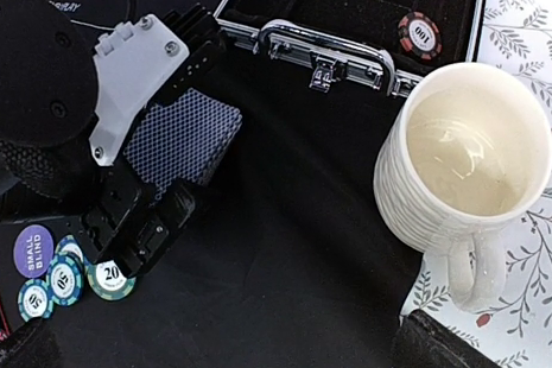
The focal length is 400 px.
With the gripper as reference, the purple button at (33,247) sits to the left.
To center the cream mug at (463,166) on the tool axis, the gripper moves 16.7 centimeters to the right and 3.7 centimeters down.
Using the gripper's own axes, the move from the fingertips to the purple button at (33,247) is 16.1 centimeters to the left, 13.1 centimeters down and 17.9 centimeters forward.
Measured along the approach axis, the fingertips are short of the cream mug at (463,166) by 15.0 centimeters.
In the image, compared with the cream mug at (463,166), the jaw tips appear lower.
